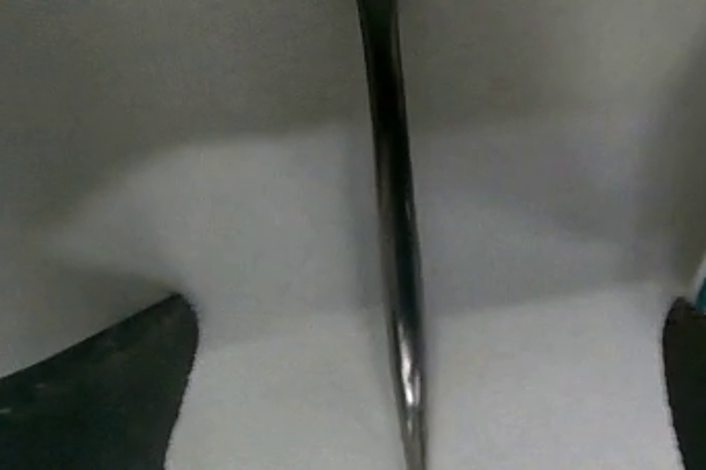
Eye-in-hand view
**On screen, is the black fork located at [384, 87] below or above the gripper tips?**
above

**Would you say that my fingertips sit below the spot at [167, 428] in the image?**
no

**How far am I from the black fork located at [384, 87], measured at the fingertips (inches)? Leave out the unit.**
2.0

